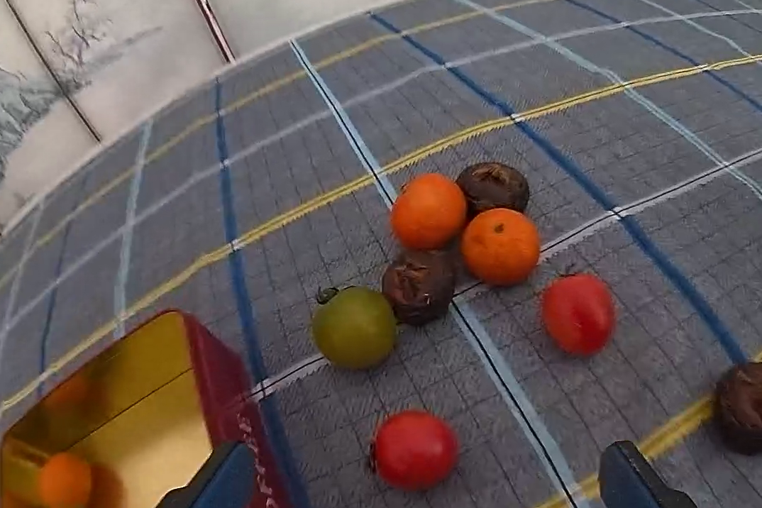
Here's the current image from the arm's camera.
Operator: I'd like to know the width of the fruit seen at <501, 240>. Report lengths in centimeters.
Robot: My estimate is 3.6 cm.
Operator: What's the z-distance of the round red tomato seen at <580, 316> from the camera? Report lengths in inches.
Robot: 6.5 in, roughly.
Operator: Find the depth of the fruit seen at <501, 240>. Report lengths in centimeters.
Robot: Maybe 18.9 cm.
